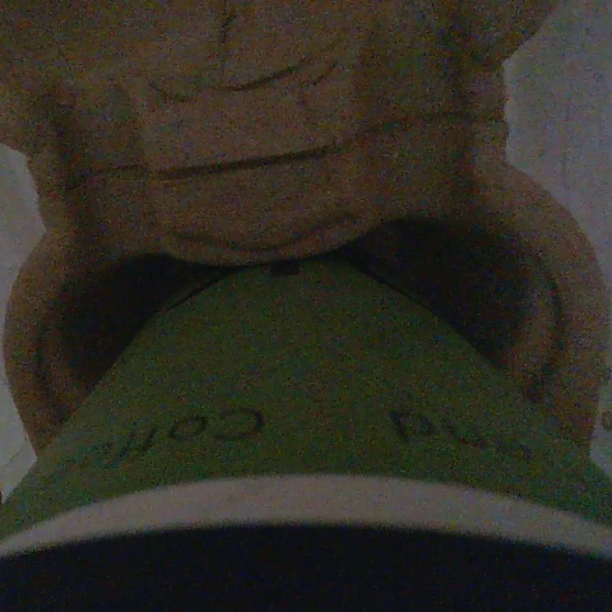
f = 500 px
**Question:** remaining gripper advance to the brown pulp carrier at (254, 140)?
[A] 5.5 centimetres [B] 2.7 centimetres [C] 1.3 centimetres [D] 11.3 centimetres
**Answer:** C

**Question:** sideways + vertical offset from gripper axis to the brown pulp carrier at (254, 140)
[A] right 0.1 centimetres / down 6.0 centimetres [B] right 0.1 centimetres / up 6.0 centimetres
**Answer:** B

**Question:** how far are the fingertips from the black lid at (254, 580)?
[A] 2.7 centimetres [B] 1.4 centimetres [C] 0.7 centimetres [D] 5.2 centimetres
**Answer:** D

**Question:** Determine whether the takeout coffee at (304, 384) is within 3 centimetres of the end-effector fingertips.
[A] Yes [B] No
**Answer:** B

